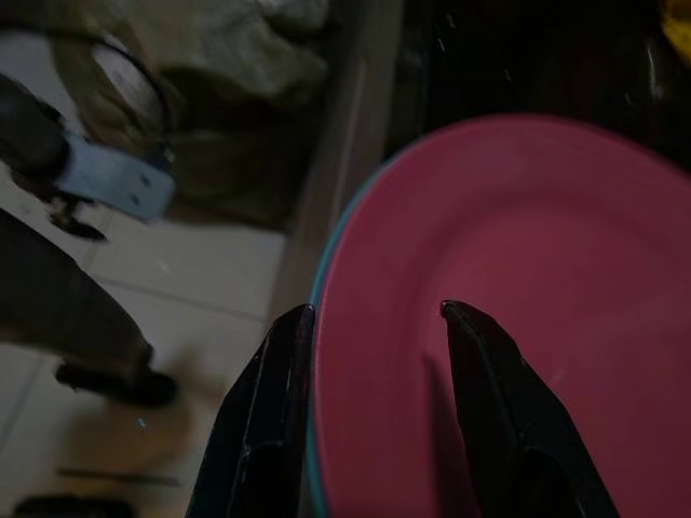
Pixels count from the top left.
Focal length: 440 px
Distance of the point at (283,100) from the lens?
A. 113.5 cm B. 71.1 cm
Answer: B.
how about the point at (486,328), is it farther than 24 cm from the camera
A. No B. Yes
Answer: A.
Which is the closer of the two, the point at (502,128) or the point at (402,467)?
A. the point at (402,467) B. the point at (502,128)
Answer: A.
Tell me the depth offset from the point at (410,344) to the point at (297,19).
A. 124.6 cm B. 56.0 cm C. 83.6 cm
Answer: B.
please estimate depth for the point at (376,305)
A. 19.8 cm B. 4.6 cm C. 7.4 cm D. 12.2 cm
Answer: D.
